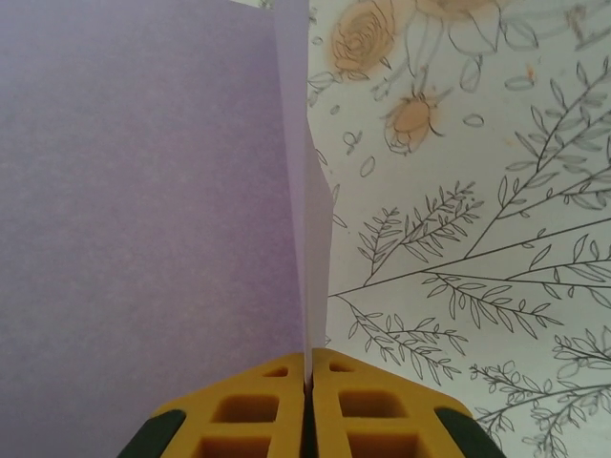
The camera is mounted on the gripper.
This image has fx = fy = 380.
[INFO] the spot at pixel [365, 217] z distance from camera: 5.8 inches
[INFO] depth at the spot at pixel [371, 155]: 5.6 inches
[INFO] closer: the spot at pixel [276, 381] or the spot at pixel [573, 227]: the spot at pixel [276, 381]
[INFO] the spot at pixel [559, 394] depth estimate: 4.4 inches
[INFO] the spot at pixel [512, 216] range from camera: 4.6 inches
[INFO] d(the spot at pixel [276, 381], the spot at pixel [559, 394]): 3.7 inches
